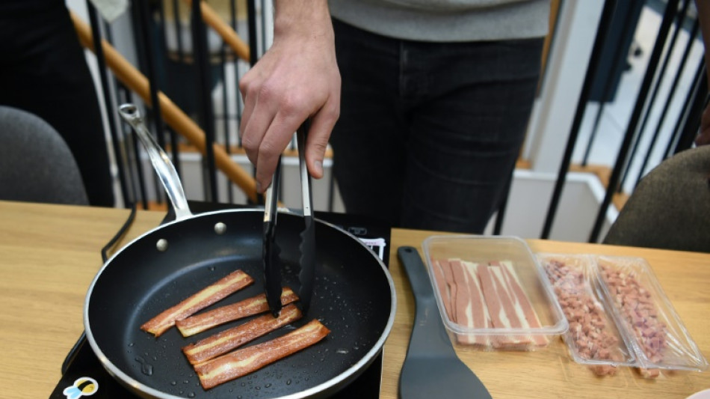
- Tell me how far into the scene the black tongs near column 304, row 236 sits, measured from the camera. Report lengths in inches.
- 23.9in
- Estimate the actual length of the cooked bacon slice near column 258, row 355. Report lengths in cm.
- 11.6cm
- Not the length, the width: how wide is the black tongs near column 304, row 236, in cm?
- 4.4cm
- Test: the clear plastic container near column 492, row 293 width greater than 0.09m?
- yes
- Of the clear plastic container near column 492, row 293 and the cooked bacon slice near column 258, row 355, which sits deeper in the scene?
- the clear plastic container
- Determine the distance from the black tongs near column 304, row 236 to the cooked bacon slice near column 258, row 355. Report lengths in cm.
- 11.0cm
